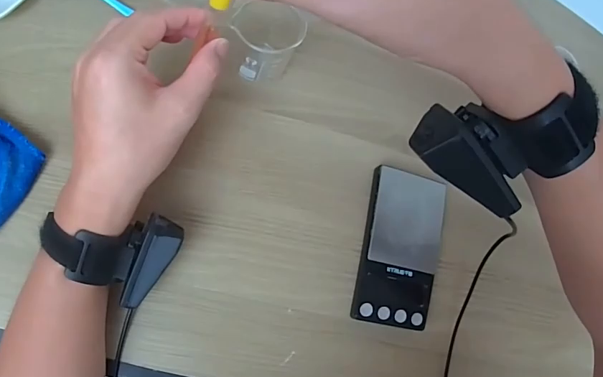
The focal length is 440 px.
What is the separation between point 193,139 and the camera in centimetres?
37.6

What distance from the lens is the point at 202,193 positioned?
369 millimetres

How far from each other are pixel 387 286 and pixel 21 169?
0.331 m

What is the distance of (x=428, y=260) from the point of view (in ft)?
1.256

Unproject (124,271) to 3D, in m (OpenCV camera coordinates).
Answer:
(-0.124, 0.055, 0.288)

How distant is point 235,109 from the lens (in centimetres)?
38.9

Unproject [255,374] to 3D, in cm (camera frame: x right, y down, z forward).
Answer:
(-3.7, 15.5, 34.6)

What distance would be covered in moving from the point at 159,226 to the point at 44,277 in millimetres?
88

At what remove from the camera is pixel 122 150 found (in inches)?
9.83

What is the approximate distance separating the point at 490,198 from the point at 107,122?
220 mm

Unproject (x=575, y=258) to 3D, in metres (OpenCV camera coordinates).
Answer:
(0.170, 0.033, 0.233)

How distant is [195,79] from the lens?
0.881ft

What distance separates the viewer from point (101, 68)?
23.3 cm

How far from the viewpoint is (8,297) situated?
0.996ft

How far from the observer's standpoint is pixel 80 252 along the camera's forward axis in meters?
0.252
